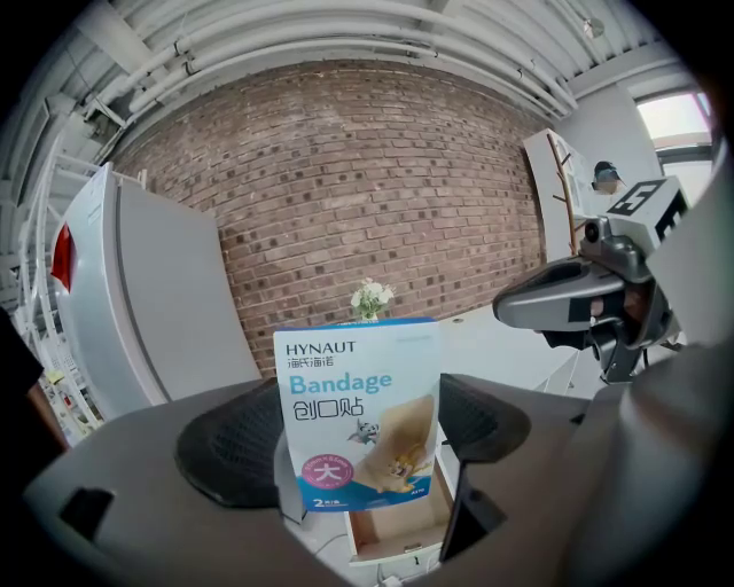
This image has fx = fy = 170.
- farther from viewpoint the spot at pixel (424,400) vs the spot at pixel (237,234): The spot at pixel (237,234).
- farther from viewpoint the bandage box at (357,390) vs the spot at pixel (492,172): The spot at pixel (492,172).
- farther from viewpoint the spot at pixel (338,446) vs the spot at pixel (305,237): The spot at pixel (305,237).
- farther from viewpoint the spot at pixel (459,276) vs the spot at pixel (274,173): The spot at pixel (459,276).
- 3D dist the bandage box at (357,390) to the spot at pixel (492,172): 1.566 meters.
